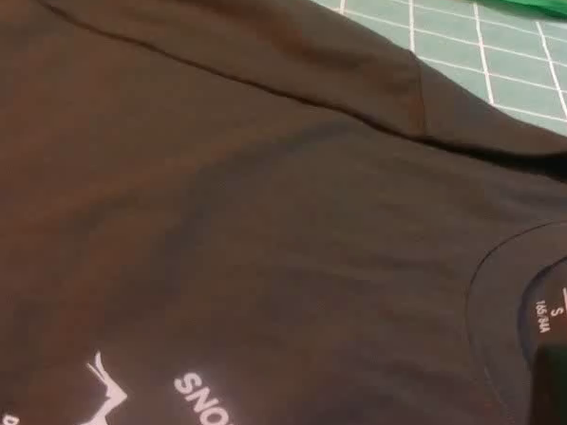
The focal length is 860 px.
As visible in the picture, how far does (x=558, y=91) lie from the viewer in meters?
0.537

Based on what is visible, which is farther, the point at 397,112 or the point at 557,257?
the point at 397,112

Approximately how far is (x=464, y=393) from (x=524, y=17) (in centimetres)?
38.7

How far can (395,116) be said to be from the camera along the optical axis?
46.0 centimetres

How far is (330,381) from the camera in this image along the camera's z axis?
0.309 metres

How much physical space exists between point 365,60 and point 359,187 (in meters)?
0.108

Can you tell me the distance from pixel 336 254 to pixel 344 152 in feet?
0.259

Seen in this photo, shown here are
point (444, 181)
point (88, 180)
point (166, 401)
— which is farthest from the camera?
point (444, 181)

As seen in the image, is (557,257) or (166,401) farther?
(557,257)

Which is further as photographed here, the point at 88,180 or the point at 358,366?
the point at 88,180

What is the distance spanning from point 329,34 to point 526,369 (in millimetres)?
243

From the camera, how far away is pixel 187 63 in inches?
18.38

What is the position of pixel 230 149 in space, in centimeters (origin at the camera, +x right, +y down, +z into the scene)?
(-2.5, -3.0, 41.1)

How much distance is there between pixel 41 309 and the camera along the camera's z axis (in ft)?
1.022

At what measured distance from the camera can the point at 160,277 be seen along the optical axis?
33.6cm

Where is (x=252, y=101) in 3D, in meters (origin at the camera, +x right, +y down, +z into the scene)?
(-0.016, -0.057, 0.448)

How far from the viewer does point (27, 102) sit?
40.7cm

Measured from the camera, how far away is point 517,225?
16.00 inches

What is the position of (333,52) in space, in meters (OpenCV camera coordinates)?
(0.028, -0.091, 0.486)

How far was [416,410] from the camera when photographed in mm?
306

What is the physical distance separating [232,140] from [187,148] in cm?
2.3

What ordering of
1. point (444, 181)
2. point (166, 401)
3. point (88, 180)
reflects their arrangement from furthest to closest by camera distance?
point (444, 181), point (88, 180), point (166, 401)

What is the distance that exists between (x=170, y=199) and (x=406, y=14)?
28.1 centimetres
